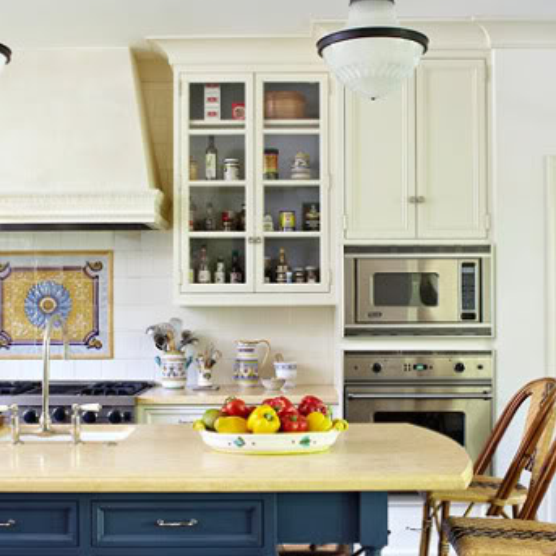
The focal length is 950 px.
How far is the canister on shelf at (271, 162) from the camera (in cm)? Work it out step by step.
Endpoints: (271, 148), (271, 179)
Physical size ~ 16.9 cm
Size in pixels = 179 - 148 = 31 px
Depth = focal length * physical size / size in pixels = 950 * 16.9 / 31 = 517.9 cm
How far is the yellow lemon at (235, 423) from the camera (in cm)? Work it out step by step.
Endpoints: (217, 424), (247, 425)
Physical size ~ 9.0 cm
Size in pixels = sqrt((247 - 217)**2 + (425 - 424)**2) = 30 px
Depth = focal length * physical size / size in pixels = 950 * 9.0 / 30 = 285.0 cm
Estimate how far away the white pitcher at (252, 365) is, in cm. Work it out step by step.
Endpoints: (252, 339), (252, 385)
Physical size ~ 26.4 cm
Size in pixels = 385 - 339 = 46 px
Depth = focal length * physical size / size in pixels = 950 * 26.4 / 46 = 545.2 cm
